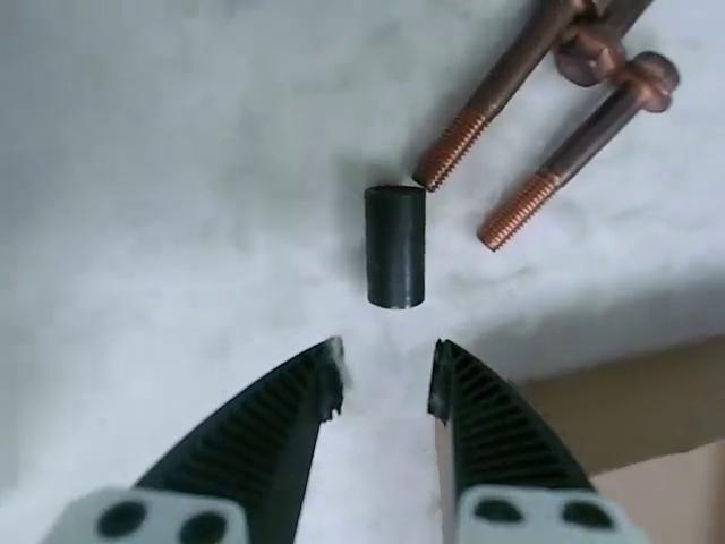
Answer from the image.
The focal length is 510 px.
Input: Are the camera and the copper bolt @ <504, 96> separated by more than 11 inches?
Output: no
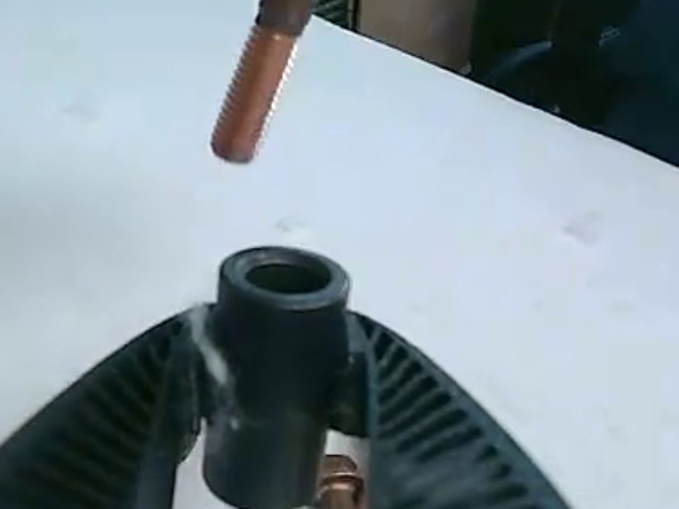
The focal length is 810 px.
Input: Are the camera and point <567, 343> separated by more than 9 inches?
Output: yes
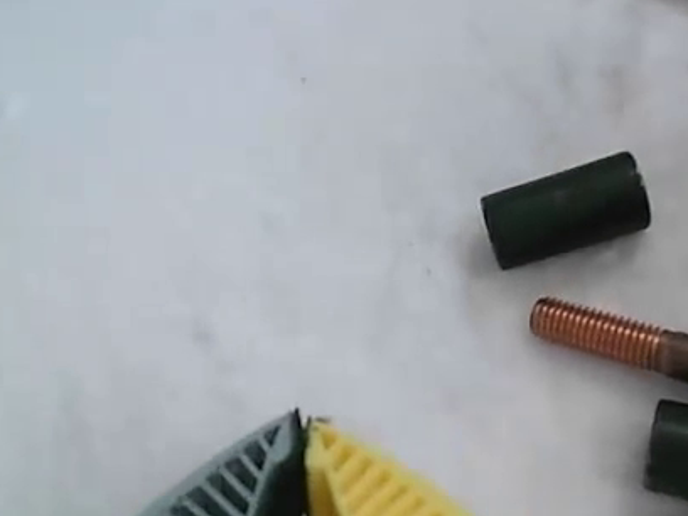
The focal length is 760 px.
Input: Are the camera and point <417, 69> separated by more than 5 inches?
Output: yes
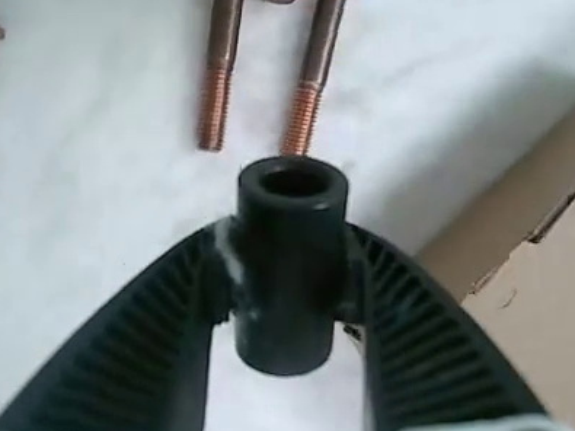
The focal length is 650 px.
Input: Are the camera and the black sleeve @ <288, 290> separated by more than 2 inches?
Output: yes
